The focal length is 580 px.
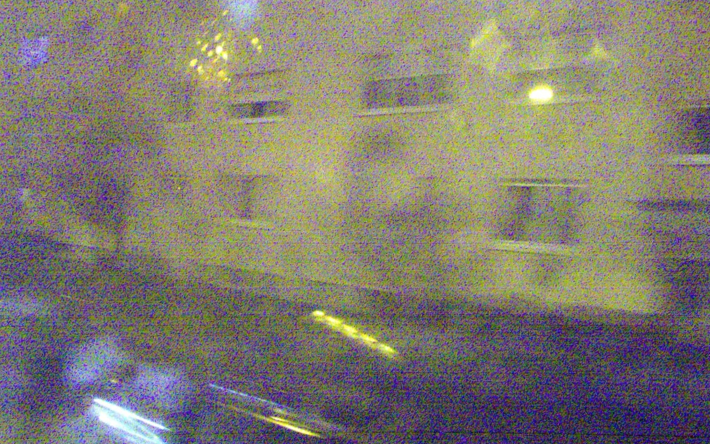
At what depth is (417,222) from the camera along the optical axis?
10.7m

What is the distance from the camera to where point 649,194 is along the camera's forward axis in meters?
9.83

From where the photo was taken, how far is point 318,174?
1474 centimetres

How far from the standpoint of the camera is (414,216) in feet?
41.9

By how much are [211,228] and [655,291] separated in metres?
11.9

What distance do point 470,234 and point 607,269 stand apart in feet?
9.33

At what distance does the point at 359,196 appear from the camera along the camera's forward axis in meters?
14.0

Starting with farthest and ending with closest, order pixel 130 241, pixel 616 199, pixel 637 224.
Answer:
pixel 130 241, pixel 616 199, pixel 637 224

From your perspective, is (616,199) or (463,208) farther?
(463,208)

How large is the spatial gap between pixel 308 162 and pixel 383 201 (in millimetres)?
2558

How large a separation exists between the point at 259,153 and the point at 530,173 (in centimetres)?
777

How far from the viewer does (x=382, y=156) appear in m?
13.6

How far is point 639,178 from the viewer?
32.7 feet

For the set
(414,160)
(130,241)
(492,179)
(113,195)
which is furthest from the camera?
(130,241)

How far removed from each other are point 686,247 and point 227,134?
12.3 m

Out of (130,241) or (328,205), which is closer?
(328,205)

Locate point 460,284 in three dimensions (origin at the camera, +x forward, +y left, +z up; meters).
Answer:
(11.80, -2.19, -1.23)

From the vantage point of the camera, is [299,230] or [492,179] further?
[299,230]

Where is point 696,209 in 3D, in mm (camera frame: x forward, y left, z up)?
(8294, -5025, 187)

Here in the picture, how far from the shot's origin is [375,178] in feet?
44.5

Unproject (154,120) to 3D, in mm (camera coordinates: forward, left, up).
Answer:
(19540, 6383, 3078)

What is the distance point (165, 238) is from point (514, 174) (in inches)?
453

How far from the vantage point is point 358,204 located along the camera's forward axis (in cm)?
1398
